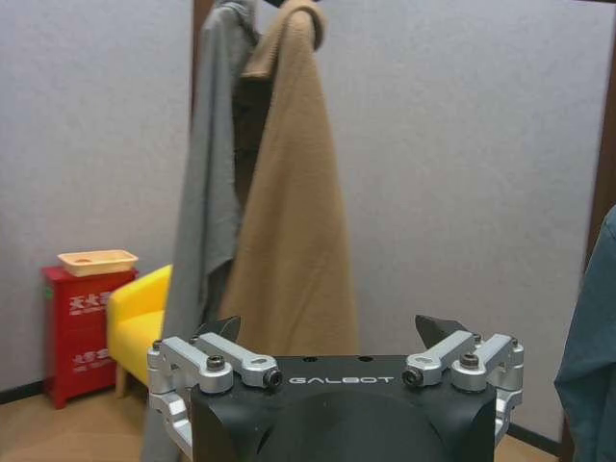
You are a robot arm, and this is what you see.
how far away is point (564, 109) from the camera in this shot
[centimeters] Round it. 128 cm
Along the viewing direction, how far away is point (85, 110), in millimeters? 1587 mm
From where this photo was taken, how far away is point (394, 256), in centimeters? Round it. 165 cm
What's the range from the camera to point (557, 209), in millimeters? 1308 mm
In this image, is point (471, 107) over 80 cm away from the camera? Yes
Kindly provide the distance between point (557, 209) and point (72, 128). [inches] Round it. 75 in
